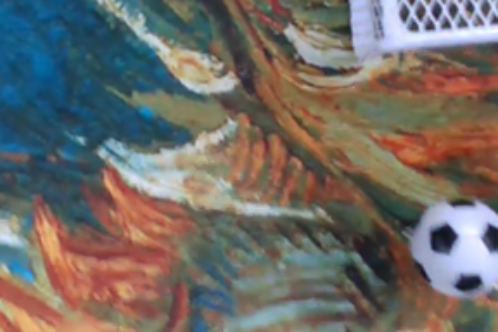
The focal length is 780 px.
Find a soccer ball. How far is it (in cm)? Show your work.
Position in the image: (462, 246)
Edges: (461, 203), (461, 298)
Size in pixels = 298 - 203 = 95 px
Real size ≈ 3.3 cm
Distance = focal length * real size / size in pixels = 780 * 3.3 / 95 = 27.1 cm
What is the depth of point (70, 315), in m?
0.293
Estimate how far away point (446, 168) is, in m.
0.297
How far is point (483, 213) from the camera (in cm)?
27.3
